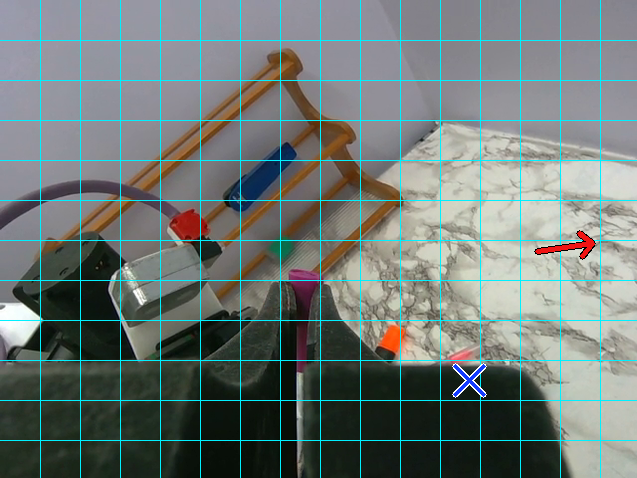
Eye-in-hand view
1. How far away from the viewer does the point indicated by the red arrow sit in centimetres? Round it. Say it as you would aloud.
Forty-six centimetres.
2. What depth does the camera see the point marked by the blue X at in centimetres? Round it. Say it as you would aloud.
Three centimetres.
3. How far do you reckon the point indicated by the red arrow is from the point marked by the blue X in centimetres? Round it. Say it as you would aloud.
Fifty-three centimetres.
